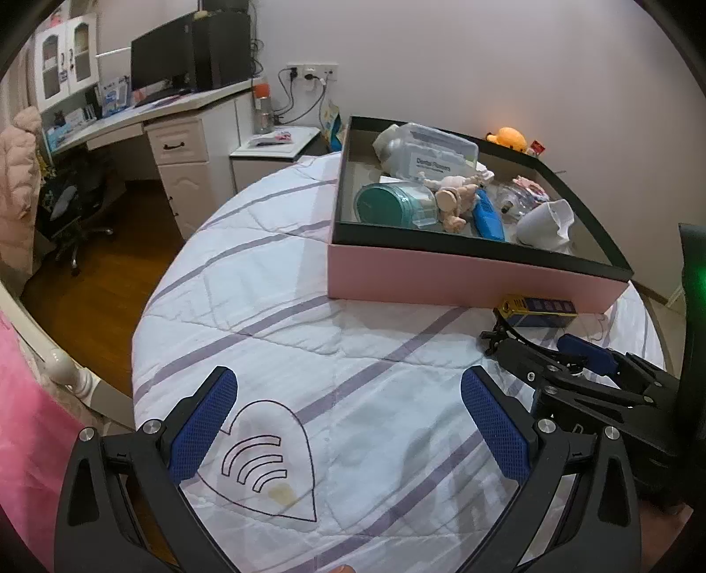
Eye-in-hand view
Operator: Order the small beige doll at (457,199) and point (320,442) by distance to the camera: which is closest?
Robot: Point (320,442), by the look of it.
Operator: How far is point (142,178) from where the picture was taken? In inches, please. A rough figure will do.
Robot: Depth: 62 in.
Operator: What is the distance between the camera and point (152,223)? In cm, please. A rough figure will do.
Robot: The depth is 133 cm.
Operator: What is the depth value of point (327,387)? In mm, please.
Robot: Roughly 136 mm from the viewpoint.
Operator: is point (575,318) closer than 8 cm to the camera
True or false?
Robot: False
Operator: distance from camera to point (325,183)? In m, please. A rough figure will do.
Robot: Its depth is about 0.27 m.
